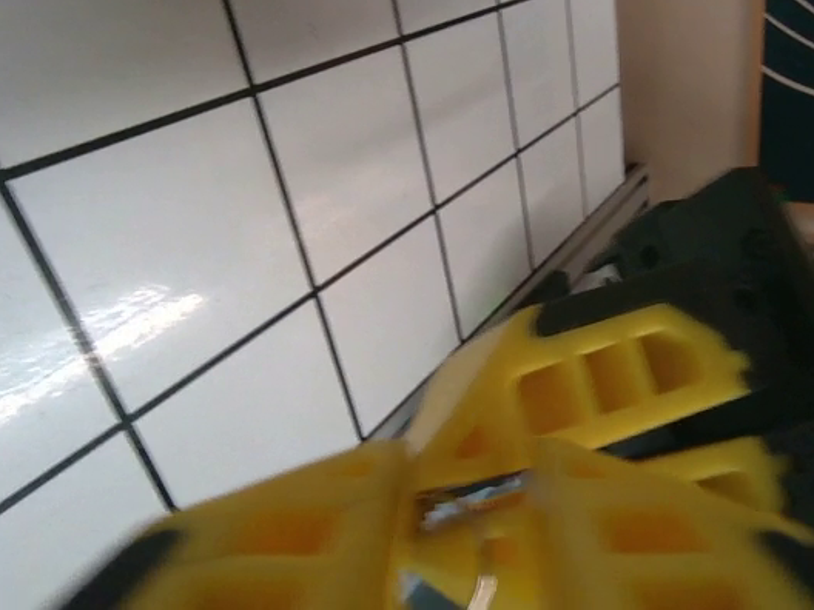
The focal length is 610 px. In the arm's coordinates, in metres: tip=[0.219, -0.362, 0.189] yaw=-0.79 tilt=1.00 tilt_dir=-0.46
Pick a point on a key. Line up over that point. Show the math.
Key: at (467, 502)
Spot straight below the gripper: (446, 458)
Error right in the image ~ 0.001 m
Error up in the image ~ -0.006 m
Image right, in the arm's axes = (cos(yaw), sin(yaw)) = (cos(-0.79), sin(-0.79)) = (0.704, -0.710)
Image up, in the arm's axes = (-sin(yaw), cos(yaw)) = (0.710, 0.704)
Move = error right * image right + error up * image up = 0.001 * (0.704, -0.710) + (-0.006) * (0.710, 0.704) = (-0.004, -0.005) m
Goal = tip + move = (0.219, -0.362) + (-0.004, -0.005) = (0.215, -0.367) m
Distance to move = sqrt((-0.004)**2 + (-0.005)**2) = 0.006 m
Lined up before the move (within 0.02 m)? 0.006 < 0.02, so yes
